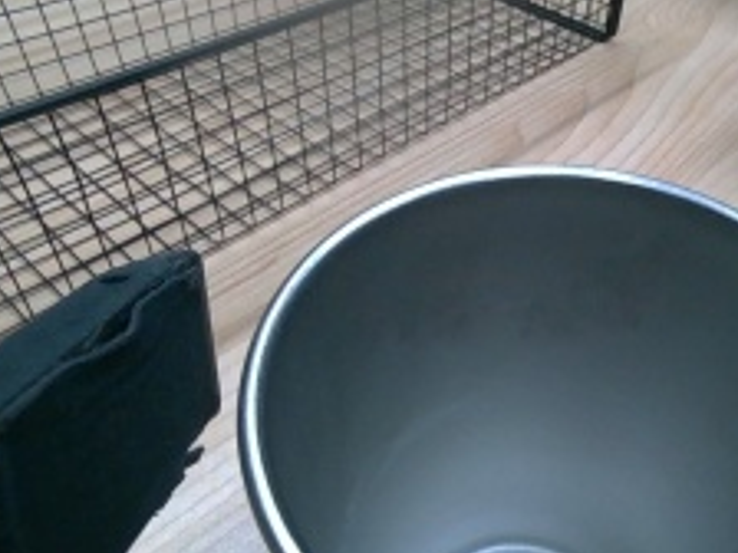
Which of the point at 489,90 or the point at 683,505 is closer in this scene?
the point at 683,505

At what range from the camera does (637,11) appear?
1.370 ft

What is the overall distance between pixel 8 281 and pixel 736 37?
387 millimetres

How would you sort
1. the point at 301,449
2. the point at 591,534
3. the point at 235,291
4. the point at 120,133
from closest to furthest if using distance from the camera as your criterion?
the point at 301,449 < the point at 591,534 < the point at 235,291 < the point at 120,133

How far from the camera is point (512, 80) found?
1.180 feet

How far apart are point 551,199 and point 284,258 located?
0.165 metres

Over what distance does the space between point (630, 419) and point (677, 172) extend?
0.627 feet

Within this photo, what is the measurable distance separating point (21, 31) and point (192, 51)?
24.2 cm

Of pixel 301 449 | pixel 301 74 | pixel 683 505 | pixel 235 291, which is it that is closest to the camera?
pixel 301 449

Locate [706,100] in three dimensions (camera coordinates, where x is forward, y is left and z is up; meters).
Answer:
(0.340, -0.173, 0.090)

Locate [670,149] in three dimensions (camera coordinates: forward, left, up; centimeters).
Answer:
(31.1, -13.9, 5.9)

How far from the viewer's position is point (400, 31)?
0.403 metres

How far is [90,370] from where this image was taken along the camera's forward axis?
7.0cm

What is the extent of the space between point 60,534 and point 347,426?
64 mm

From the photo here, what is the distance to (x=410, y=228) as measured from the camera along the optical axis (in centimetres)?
11.8

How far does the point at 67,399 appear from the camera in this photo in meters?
0.068

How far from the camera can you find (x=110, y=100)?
35.8cm

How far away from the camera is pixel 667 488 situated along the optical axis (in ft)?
0.469

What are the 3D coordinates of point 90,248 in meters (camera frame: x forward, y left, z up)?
(0.283, 0.100, 0.011)

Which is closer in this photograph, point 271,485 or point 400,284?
point 271,485

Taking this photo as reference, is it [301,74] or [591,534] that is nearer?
[591,534]

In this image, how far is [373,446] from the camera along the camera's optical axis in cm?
14.0

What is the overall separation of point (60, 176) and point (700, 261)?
273 millimetres
